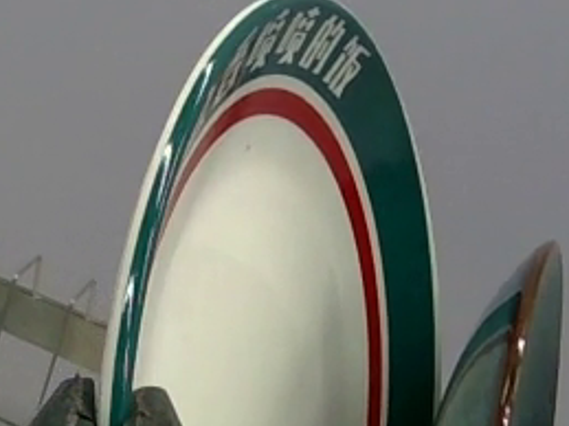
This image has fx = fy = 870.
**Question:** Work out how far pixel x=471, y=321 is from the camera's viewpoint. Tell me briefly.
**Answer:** The range from the camera to pixel x=471, y=321 is 47.6 cm.

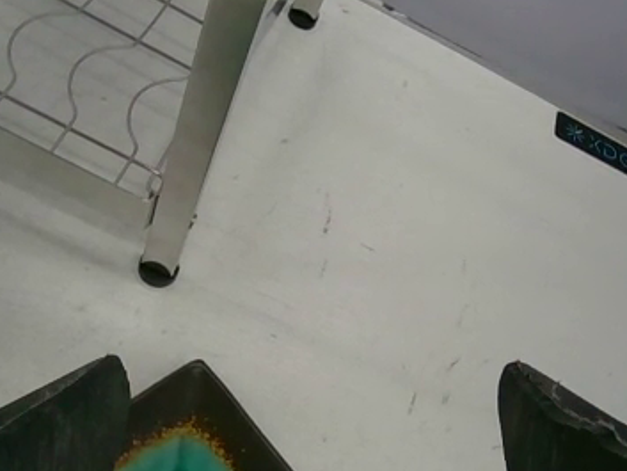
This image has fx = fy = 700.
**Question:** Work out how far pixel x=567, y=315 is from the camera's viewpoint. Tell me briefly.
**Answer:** The range from the camera to pixel x=567, y=315 is 51.2 cm.

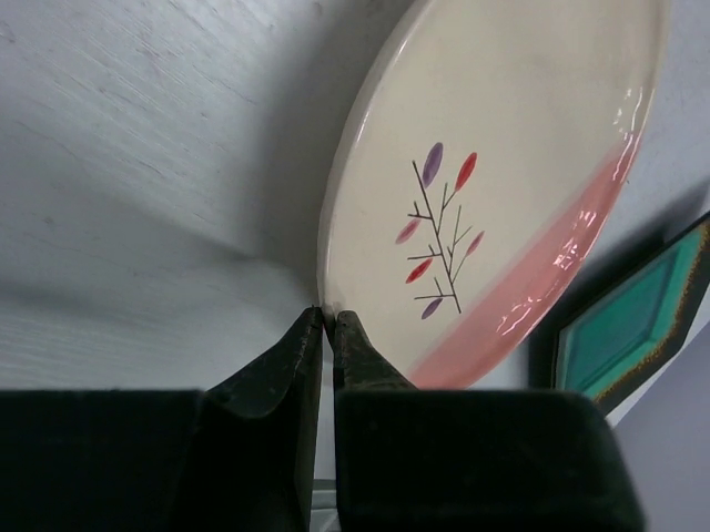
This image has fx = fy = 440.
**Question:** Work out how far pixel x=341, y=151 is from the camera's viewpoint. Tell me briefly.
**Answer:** The range from the camera to pixel x=341, y=151 is 14.7 cm.

